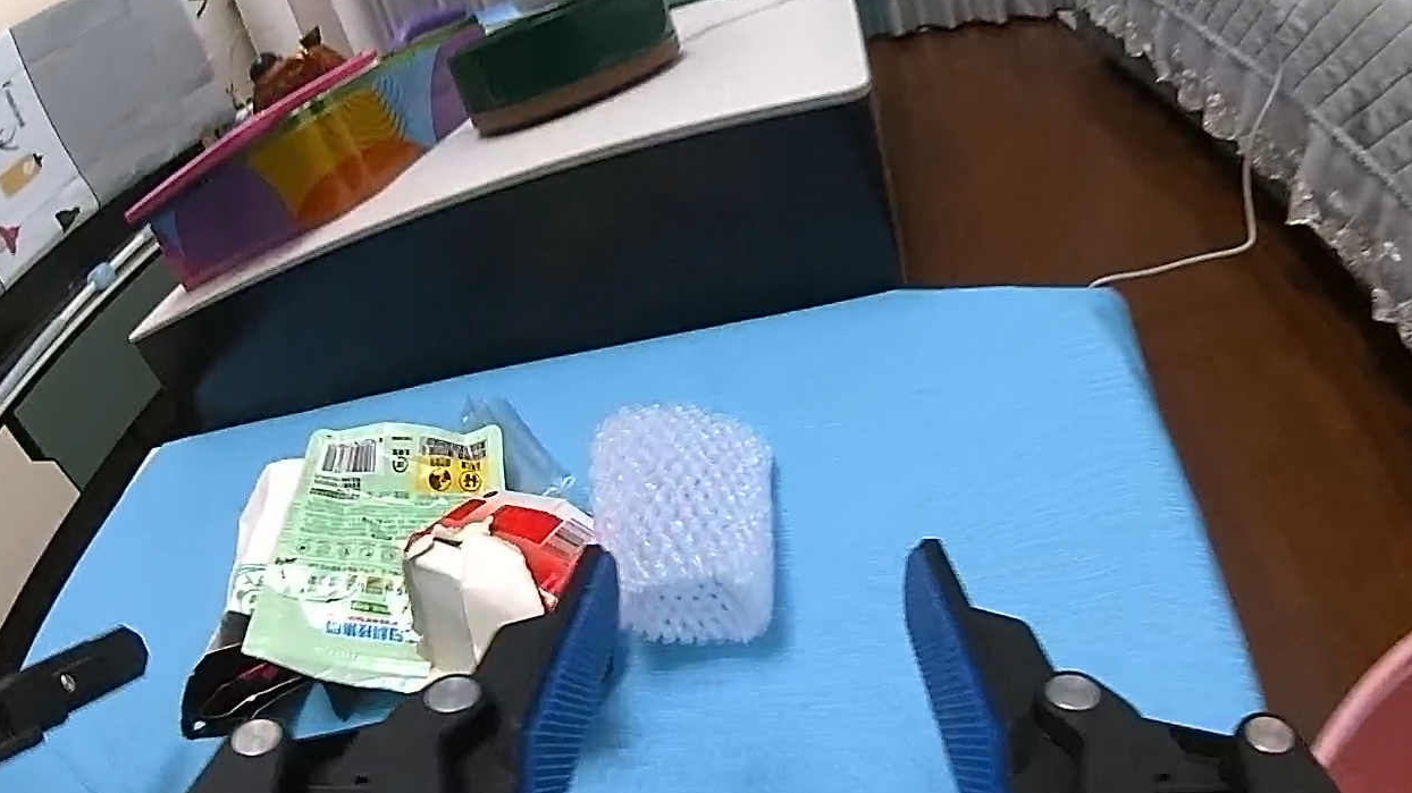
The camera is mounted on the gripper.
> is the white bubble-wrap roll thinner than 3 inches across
Yes.
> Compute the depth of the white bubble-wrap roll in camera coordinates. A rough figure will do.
That's 8 inches.
